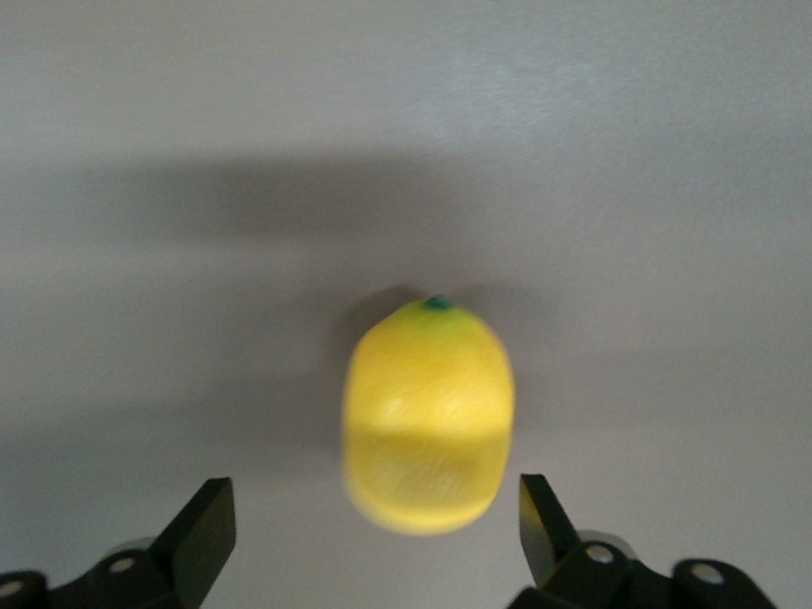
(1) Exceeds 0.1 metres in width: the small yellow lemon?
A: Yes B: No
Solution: B
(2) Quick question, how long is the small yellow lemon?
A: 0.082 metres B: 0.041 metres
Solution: A
